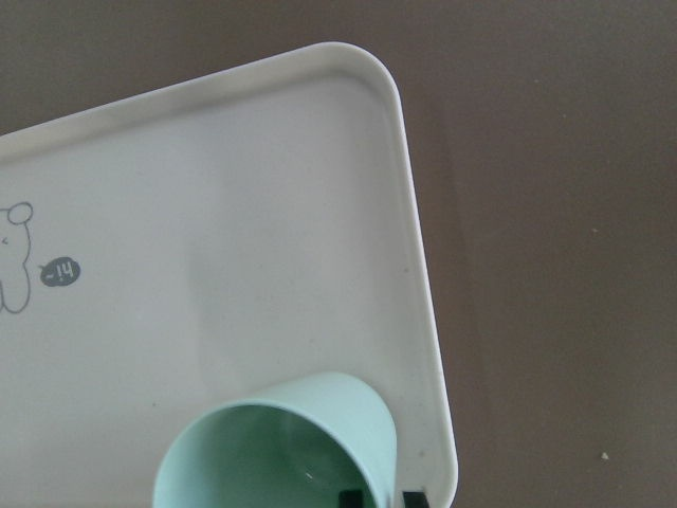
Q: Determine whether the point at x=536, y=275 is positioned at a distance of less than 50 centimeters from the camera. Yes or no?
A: yes
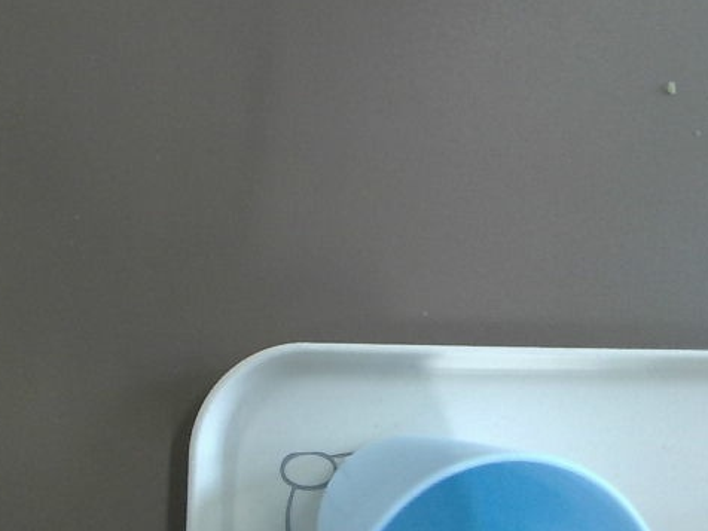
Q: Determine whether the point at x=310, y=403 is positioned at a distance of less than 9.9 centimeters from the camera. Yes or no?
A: no
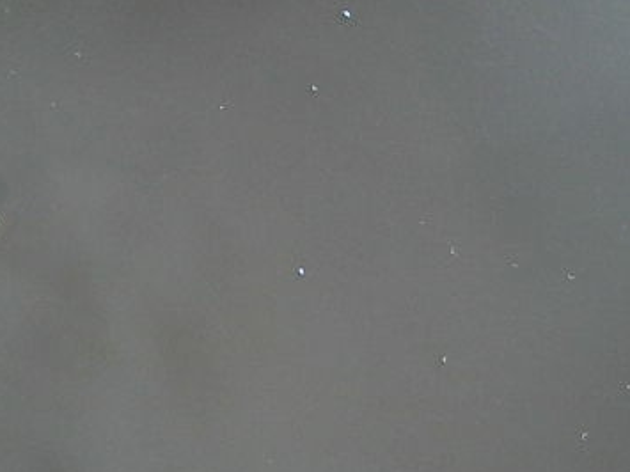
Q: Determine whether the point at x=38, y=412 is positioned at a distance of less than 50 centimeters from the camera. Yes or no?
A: yes
